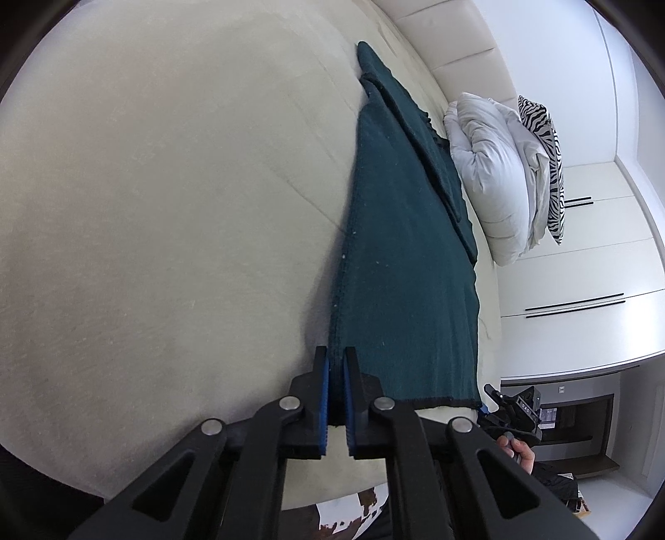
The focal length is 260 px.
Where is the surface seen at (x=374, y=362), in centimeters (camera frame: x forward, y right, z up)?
(16.0, 2.7, -5.0)

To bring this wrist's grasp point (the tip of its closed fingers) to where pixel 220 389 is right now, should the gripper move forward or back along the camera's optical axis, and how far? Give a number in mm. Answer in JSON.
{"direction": "back", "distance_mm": 48}

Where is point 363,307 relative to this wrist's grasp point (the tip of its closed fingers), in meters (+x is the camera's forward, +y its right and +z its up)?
(0.025, 0.019, 0.022)

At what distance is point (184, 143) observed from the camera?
78 millimetres

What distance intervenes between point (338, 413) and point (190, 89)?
17.1 centimetres

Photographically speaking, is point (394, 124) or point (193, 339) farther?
point (394, 124)

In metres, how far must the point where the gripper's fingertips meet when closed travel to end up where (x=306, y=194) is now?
0.086

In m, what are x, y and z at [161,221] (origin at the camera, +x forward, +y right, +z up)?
(0.072, -0.060, 0.023)

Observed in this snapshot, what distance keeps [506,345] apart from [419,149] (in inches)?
76.28

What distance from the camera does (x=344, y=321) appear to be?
0.138m

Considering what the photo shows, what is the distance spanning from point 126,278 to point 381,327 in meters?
0.153

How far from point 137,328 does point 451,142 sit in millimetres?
1003

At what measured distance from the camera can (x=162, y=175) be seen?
0.071 metres

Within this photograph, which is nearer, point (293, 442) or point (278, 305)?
point (293, 442)

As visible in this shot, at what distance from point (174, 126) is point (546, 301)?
2.215 m

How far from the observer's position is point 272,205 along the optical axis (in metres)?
0.112

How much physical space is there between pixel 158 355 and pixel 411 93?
645 millimetres

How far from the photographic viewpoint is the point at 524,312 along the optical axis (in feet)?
5.172

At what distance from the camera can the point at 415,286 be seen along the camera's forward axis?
22.6cm

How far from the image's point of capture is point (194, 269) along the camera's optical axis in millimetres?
81

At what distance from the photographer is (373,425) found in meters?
0.071

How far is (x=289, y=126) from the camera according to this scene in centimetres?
12.6

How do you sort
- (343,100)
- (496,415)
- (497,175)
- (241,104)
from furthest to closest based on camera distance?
(497,175) → (496,415) → (343,100) → (241,104)

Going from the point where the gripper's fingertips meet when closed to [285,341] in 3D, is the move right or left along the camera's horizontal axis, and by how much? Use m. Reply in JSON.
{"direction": "left", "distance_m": 0.021}

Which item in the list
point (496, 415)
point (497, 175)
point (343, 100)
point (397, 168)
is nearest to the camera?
point (343, 100)

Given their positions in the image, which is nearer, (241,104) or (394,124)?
(241,104)

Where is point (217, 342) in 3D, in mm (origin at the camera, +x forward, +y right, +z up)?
(85, -42, -20)
